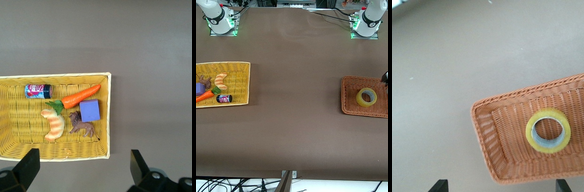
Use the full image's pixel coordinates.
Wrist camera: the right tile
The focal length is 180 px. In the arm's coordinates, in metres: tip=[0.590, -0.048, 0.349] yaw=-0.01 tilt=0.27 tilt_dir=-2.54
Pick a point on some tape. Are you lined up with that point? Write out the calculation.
Tape: pixel (548, 130)
Going straight down, the gripper lands at: (539, 106)
Offset right in the picture ≈ 0.028 m
Offset up in the picture ≈ -0.067 m
Picture right, in the arm's axes = (cos(yaw), sin(yaw)) = (cos(-0.01), sin(-0.01)) = (1.000, -0.010)
Picture up, in the arm's axes = (-sin(yaw), cos(yaw)) = (0.010, 1.000)
Move = offset right × picture right + offset up × picture up = 0.028 × (1.000, -0.010) + (-0.067) × (0.010, 1.000) = (0.027, -0.067) m
Target = tip + move = (0.590, -0.048) + (0.027, -0.067) = (0.617, -0.115) m
Length of the move = √(0.027² + (-0.067)²) = 0.072 m
Lined up (within 0.02 m)? 0.072 ≥ 0.02, so no
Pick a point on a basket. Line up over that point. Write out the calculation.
Basket: pixel (485, 136)
Going straight down, the gripper lands at: (539, 106)
Offset right in the picture ≈ -0.142 m
Offset up in the picture ≈ -0.078 m
Picture right, in the arm's axes = (cos(yaw), sin(yaw)) = (cos(-0.01), sin(-0.01)) = (1.000, -0.010)
Picture up, in the arm's axes = (-sin(yaw), cos(yaw)) = (0.010, 1.000)
Move = offset right × picture right + offset up × picture up = -0.142 × (1.000, -0.010) + (-0.078) × (0.010, 1.000) = (-0.143, -0.077) m
Target = tip + move = (0.590, -0.048) + (-0.143, -0.077) = (0.447, -0.125) m
Length of the move = √((-0.143)² + (-0.077)²) = 0.162 m
Already lined up (within 0.02 m)? 0.162 ≥ 0.02, so no
